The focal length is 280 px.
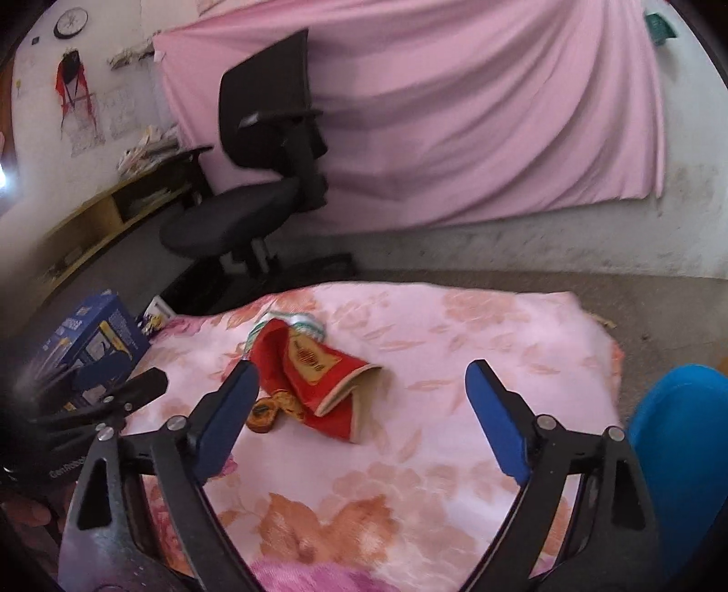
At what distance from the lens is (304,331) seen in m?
0.229

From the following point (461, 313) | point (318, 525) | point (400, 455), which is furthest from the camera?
point (461, 313)

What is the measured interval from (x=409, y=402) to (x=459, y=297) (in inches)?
4.23

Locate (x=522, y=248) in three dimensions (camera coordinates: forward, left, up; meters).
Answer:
(0.954, -0.637, 0.163)

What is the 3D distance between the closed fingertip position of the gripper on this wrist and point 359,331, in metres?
0.103

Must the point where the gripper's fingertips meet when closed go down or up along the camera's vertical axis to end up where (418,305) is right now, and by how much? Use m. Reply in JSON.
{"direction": "up", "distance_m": 0.023}

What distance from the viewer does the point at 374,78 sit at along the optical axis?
69.0 cm

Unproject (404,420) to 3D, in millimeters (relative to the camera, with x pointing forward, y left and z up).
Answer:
(164, -29, -83)

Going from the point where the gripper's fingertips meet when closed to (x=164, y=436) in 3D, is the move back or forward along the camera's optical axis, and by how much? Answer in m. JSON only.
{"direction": "back", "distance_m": 0.071}

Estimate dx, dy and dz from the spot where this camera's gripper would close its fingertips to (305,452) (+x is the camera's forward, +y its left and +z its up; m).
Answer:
(0.021, 0.034, -0.064)

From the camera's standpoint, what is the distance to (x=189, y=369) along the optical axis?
0.709 feet

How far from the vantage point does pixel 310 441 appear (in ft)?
0.517

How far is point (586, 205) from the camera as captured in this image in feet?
2.462

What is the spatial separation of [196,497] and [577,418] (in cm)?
19.1

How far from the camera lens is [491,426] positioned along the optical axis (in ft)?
0.260

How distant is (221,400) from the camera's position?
0.257ft

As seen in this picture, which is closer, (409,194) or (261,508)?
(261,508)

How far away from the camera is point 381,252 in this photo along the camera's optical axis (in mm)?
1157

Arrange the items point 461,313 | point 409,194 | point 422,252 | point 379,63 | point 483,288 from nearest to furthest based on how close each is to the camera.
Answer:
point 461,313 < point 379,63 < point 409,194 < point 483,288 < point 422,252

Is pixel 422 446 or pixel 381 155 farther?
pixel 381 155

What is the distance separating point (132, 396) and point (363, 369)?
154 millimetres

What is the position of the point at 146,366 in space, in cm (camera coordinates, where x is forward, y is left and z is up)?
(22.3, 22.3, -8.0)

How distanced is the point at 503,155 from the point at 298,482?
93.2 centimetres

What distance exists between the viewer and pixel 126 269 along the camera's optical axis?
92.5 centimetres

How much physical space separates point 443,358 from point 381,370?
4.7cm

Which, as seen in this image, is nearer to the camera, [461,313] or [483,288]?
[461,313]

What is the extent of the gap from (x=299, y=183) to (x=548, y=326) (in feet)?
2.099
